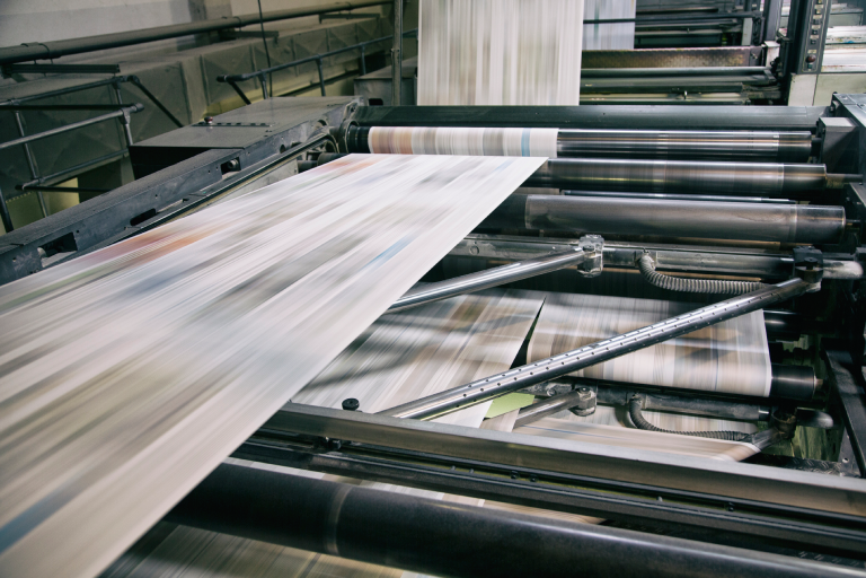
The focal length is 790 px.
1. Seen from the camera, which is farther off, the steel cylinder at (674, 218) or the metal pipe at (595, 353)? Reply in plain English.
The steel cylinder sits farther back.
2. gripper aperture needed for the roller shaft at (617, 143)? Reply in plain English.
0.10m, roughly.
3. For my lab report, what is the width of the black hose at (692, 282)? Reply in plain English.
About 0.04m, judging by the image.
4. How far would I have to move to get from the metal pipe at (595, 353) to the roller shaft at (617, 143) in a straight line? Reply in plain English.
Around 1.20m.
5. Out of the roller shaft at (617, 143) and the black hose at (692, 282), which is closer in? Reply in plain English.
The black hose, by the look of it.
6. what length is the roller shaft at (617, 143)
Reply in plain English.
Probably 1.74m.
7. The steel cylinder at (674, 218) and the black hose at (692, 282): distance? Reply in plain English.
roughly 0.25m
